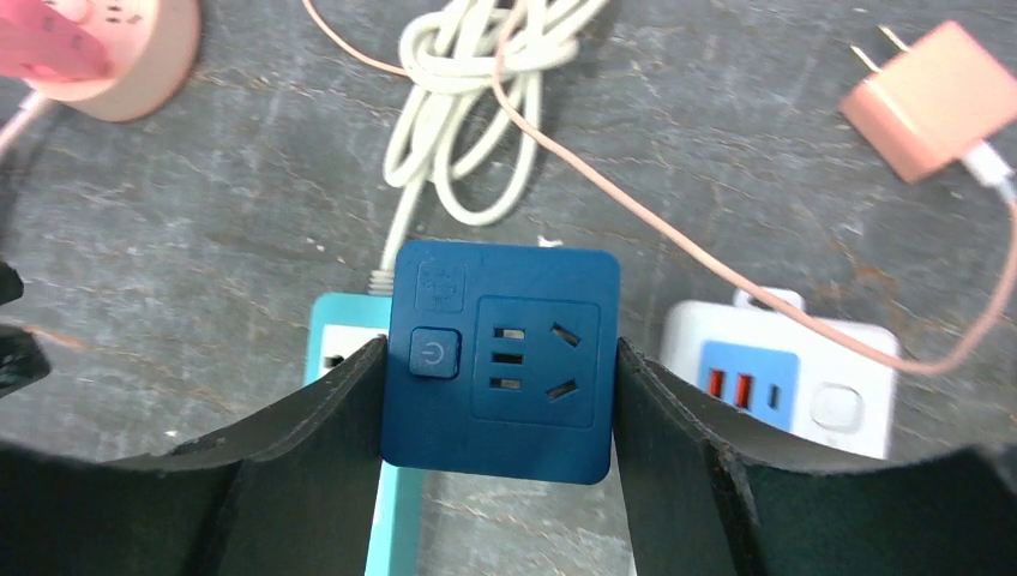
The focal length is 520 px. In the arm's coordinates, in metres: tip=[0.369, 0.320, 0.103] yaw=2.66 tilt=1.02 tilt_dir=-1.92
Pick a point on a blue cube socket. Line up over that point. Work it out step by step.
Blue cube socket: pixel (503, 329)
Spot straight below the gripper: (500, 348)
Gap right in the picture ≈ 0.005 m
Gap up in the picture ≈ 0.005 m
Picture right, in the arm's axes = (cos(yaw), sin(yaw)) = (cos(2.66), sin(2.66)) = (-0.886, 0.463)
Picture up, in the arm's axes = (-sin(yaw), cos(yaw)) = (-0.463, -0.886)
Move = gap right · picture right + gap up · picture up = 0.005 · (-0.886, 0.463) + 0.005 · (-0.463, -0.886) = (-0.007, -0.002) m
Goal = tip + move = (0.369, 0.320) + (-0.007, -0.002) = (0.362, 0.318) m
Distance to move = √((-0.007)² + (-0.002)²) = 0.007 m
Lined up before the move (within 0.02 m)? 0.007 < 0.02, so yes
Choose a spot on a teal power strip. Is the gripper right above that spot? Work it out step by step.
Teal power strip: pixel (350, 312)
Spot straight below the gripper: (500, 348)
Gap right in the picture ≈ -0.081 m
Gap up in the picture ≈ 0.016 m
Picture right, in the arm's axes = (cos(yaw), sin(yaw)) = (cos(2.66), sin(2.66)) = (-0.886, 0.463)
Picture up, in the arm's axes = (-sin(yaw), cos(yaw)) = (-0.463, -0.886)
Move = gap right · picture right + gap up · picture up = -0.081 · (-0.886, 0.463) + 0.016 · (-0.463, -0.886) = (0.064, -0.052) m
Goal = tip + move = (0.369, 0.320) + (0.064, -0.052) = (0.433, 0.268) m
Distance to move = √(0.064² + (-0.052)²) = 0.082 m
Lined up (within 0.02 m)? 0.082 ≥ 0.02, so no
